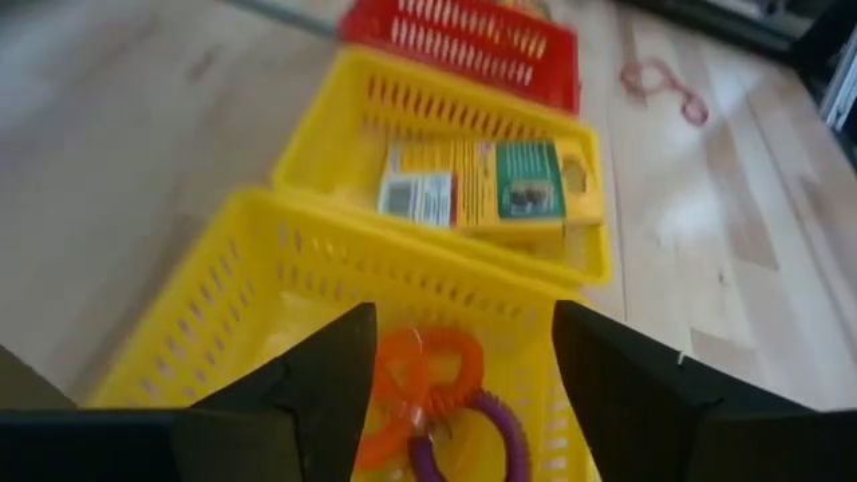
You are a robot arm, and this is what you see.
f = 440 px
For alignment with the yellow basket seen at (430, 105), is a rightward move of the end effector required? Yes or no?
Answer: no
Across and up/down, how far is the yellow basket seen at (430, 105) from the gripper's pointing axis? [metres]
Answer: It's 0.011 m to the left and 0.046 m up in the gripper's frame.
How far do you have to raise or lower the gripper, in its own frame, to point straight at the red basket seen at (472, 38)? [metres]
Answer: The up/down move of the end effector in its own frame that lines it up with the red basket seen at (472, 38) is 0.092 m up.
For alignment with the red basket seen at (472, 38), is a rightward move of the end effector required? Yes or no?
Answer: yes
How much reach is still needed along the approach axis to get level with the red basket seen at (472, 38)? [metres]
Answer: It's 0.274 m.
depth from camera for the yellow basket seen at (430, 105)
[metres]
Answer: Around 0.254 m.
